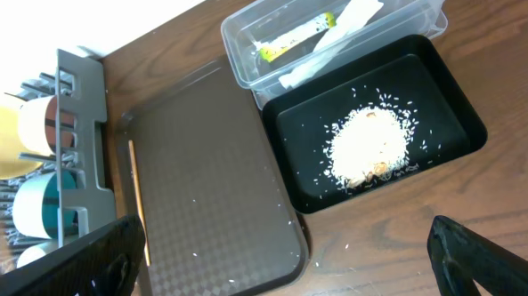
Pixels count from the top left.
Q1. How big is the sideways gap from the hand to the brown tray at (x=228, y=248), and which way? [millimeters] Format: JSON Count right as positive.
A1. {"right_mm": -88}

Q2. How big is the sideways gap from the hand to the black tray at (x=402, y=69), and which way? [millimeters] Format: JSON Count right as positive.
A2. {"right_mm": 184}

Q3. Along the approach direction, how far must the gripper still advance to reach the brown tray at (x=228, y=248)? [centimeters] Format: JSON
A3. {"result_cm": 27.2}

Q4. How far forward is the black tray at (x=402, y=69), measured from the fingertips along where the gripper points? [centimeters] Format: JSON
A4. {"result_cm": 37.6}

